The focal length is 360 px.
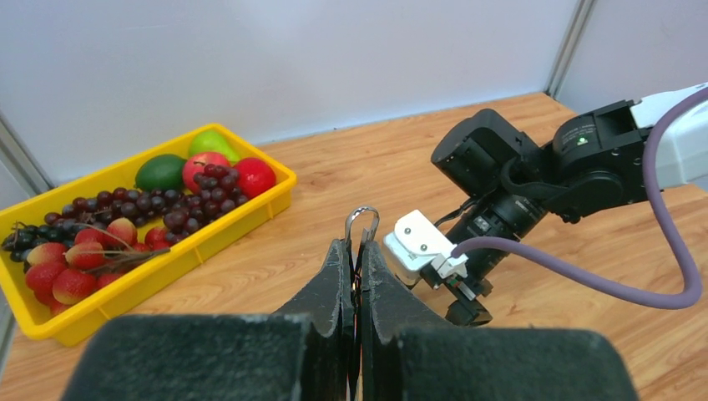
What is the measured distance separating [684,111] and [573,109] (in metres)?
0.814

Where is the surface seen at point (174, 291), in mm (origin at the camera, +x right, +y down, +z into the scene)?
(-252, 119, 485)

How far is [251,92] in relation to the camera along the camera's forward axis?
0.700m

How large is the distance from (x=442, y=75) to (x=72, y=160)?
30.55 inches

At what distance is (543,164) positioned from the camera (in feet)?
1.038

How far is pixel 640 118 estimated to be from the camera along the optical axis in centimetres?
27.2

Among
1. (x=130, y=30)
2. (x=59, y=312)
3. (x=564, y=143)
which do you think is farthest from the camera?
(x=130, y=30)

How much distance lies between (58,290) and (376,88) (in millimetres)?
647

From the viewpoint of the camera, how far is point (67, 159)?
0.650 m

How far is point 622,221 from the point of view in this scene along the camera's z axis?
605 millimetres

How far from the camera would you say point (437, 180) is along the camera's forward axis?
2.213 feet

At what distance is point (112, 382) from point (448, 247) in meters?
0.273

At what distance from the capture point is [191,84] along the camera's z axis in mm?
650

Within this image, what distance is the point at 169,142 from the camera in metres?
0.632

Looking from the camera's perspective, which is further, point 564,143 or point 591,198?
point 564,143

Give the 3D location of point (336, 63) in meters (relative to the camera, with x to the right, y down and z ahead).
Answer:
(-0.050, -0.285, 0.727)

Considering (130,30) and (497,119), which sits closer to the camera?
(497,119)
